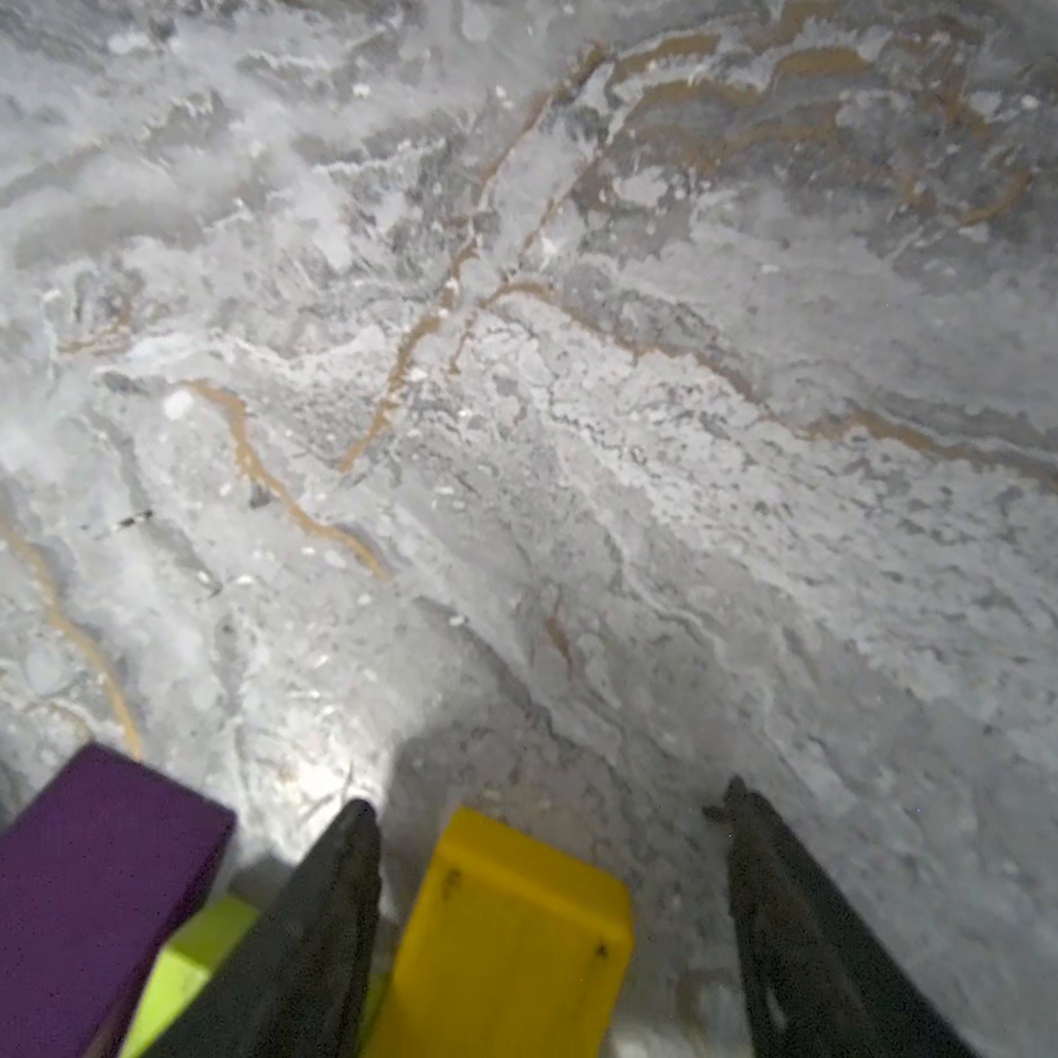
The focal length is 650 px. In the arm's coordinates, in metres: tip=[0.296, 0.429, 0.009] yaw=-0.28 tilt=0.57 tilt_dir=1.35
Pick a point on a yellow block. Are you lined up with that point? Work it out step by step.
Yellow block: pixel (512, 934)
Where the gripper would land: (560, 836)
Gap right in the image ≈ -0.006 m
Gap up in the image ≈ -0.006 m
Image right, in the arm's axes = (cos(yaw), sin(yaw)) = (cos(-0.28), sin(-0.28)) = (0.961, -0.276)
Image up, in the arm's axes = (-sin(yaw), cos(yaw)) = (0.276, 0.961)
Move = gap right × image right + gap up × image up = -0.006 × (0.961, -0.276) + (-0.006) × (0.276, 0.961) = (-0.007, -0.004) m
Goal = tip + move = (0.296, 0.429) + (-0.007, -0.004) = (0.289, 0.425) m
Distance to move = √((-0.007)² + (-0.004)²) = 0.008 m
Lined up (within 0.02 m)? 0.008 < 0.02, so yes
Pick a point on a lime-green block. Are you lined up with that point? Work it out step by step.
Lime-green block: pixel (182, 964)
Where the gripper would land: (560, 836)
Gap right in the image ≈ -0.048 m
Gap up in the image ≈ -0.011 m
Image right, in the arm's axes = (cos(yaw), sin(yaw)) = (cos(-0.28), sin(-0.28)) = (0.961, -0.276)
Image up, in the arm's axes = (-sin(yaw), cos(yaw)) = (0.276, 0.961)
Move = gap right × image right + gap up × image up = -0.048 × (0.961, -0.276) + (-0.011) × (0.276, 0.961) = (-0.049, 0.003) m
Goal = tip + move = (0.296, 0.429) + (-0.049, 0.003) = (0.247, 0.432) m
Distance to move = √((-0.049)² + 0.003²) = 0.049 m
Lined up (within 0.02 m)? 0.049 ≥ 0.02, so no
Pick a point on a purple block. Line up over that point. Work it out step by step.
Purple block: pixel (43, 914)
Where the gripper would land: (560, 836)
Gap right in the image ≈ -0.068 m
Gap up in the image ≈ -0.006 m
Image right, in the arm's axes = (cos(yaw), sin(yaw)) = (cos(-0.28), sin(-0.28)) = (0.961, -0.276)
Image up, in the arm's axes = (-sin(yaw), cos(yaw)) = (0.276, 0.961)
Move = gap right × image right + gap up × image up = -0.068 × (0.961, -0.276) + (-0.006) × (0.276, 0.961) = (-0.067, 0.013) m
Goal = tip + move = (0.296, 0.429) + (-0.067, 0.013) = (0.229, 0.442) m
Distance to move = √((-0.067)² + 0.013²) = 0.068 m
Lined up before the move (within 0.02 m)? 0.068 ≥ 0.02, so no
